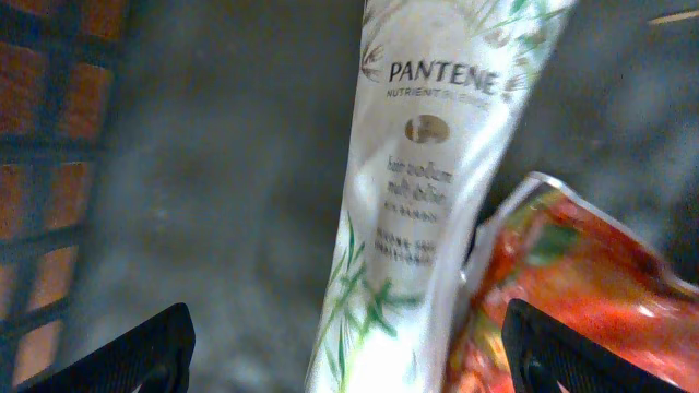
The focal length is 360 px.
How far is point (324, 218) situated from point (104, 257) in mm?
105

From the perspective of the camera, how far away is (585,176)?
13.4 cm

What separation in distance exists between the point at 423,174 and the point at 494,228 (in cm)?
5.5

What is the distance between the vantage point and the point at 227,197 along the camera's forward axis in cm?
15.3

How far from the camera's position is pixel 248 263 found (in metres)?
0.157

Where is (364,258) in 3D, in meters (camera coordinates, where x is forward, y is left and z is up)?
(0.111, -0.004, -0.019)

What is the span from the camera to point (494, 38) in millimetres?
99

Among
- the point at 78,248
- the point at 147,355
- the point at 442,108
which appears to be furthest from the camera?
the point at 78,248

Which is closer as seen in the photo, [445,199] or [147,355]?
[147,355]

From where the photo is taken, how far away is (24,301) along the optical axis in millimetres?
136

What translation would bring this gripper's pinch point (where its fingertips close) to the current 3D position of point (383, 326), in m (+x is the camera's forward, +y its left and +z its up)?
(0.013, -0.011, -0.006)

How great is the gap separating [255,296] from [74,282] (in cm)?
8.0

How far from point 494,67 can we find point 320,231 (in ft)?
0.296

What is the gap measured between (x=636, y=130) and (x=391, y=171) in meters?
0.097

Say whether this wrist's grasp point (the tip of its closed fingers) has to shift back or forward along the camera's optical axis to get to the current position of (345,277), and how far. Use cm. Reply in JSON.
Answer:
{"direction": "forward", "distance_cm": 2.0}

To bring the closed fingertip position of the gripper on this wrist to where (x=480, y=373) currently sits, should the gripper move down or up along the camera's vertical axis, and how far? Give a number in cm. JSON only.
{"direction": "down", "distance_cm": 2.8}

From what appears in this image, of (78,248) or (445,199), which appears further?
(78,248)

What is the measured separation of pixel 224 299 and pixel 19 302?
0.074m

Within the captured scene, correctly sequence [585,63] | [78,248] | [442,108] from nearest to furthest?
[442,108] → [585,63] → [78,248]

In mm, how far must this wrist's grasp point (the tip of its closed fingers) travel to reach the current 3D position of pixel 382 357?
24

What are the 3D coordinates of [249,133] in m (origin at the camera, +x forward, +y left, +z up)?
(0.147, 0.042, 0.026)

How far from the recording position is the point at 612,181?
0.134 m

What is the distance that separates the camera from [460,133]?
0.102 meters

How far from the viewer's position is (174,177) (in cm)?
15.4

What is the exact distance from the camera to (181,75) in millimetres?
145

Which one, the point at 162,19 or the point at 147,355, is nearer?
the point at 147,355

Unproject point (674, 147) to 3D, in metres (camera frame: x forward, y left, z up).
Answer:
(0.129, -0.120, 0.018)
